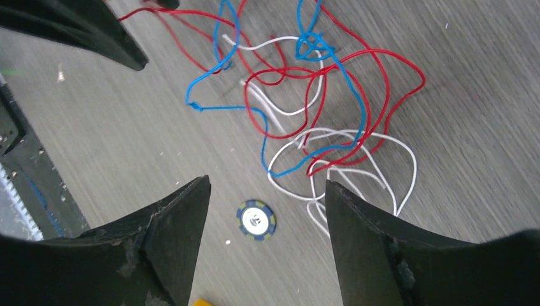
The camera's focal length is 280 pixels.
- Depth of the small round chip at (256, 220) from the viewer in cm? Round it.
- About 26cm
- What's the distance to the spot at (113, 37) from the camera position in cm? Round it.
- About 15cm
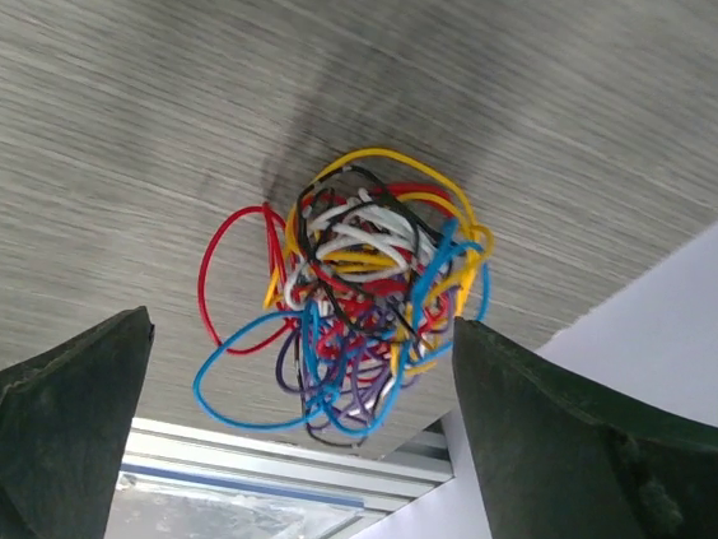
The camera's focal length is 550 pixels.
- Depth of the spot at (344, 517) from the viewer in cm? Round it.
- About 40cm
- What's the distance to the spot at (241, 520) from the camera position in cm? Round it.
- About 39cm
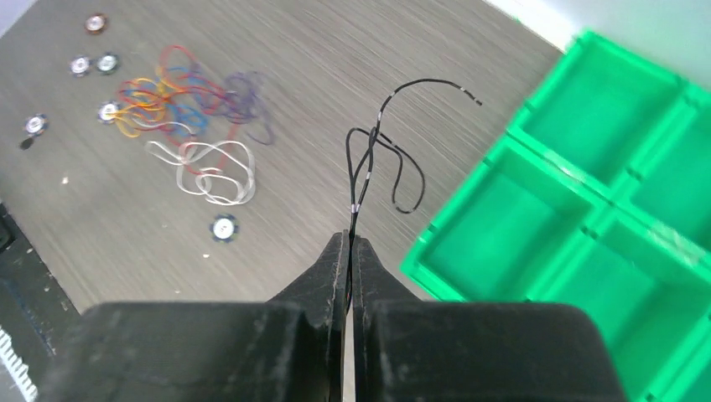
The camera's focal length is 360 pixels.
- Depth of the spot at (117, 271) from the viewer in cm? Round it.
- About 51cm
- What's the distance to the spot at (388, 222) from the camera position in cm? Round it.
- About 46cm
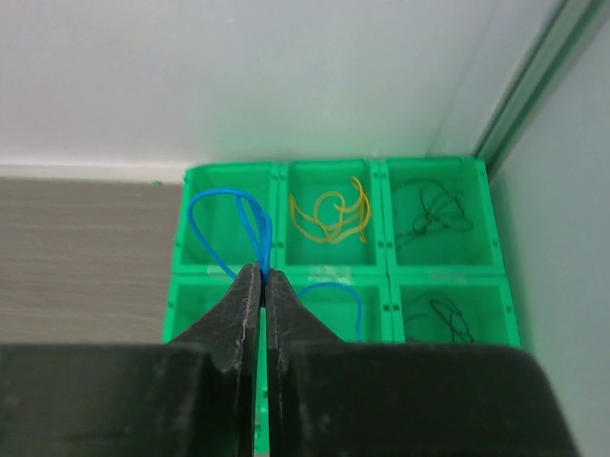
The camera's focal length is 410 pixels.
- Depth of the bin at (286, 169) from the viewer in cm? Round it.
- About 51cm
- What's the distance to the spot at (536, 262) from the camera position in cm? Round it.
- About 43cm
